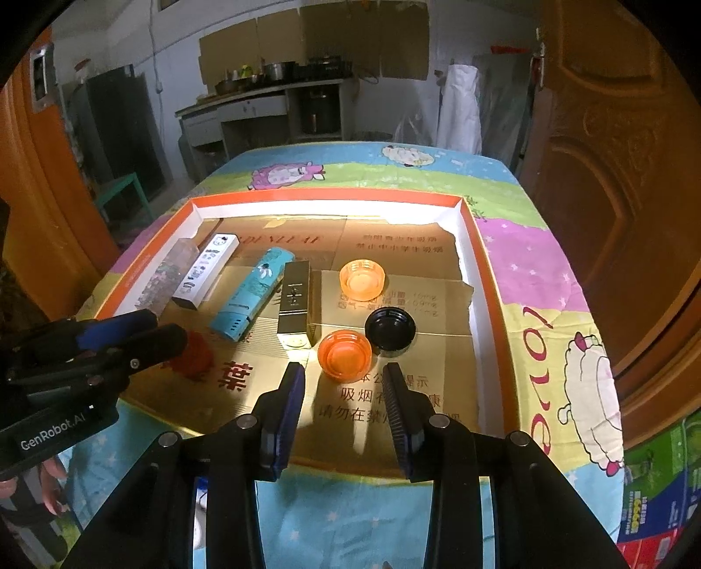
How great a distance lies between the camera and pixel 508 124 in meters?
1.009

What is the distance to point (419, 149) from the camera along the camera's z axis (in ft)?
1.384

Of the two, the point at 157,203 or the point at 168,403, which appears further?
the point at 157,203

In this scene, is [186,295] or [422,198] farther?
[422,198]

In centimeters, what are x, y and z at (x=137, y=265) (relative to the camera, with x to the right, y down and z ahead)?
(-19.9, -3.3, 20.1)

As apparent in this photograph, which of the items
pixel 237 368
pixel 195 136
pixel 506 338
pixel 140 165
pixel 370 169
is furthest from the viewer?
pixel 140 165

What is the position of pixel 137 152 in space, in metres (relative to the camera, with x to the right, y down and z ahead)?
(-2.042, -1.440, 1.753)

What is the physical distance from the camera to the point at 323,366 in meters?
0.149

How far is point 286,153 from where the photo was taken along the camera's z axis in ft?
1.461

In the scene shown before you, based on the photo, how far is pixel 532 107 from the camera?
0.635m

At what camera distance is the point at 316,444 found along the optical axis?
5.03 inches

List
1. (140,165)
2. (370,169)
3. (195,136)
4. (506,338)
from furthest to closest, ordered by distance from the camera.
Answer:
(140,165) → (195,136) → (370,169) → (506,338)

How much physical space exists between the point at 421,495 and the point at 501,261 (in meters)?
0.202

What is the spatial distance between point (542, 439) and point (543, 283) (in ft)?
0.460

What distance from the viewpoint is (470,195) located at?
301mm

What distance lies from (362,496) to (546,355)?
5.98 inches

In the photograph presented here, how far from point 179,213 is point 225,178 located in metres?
0.177

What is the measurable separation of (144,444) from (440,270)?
25.1cm

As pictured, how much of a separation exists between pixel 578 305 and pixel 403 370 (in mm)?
181

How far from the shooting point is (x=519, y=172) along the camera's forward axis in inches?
33.10

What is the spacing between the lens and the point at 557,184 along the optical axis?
55.3 cm

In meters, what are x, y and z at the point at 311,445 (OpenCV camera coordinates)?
(-0.018, 0.077, 0.128)

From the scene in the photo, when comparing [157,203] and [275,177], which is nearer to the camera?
[275,177]
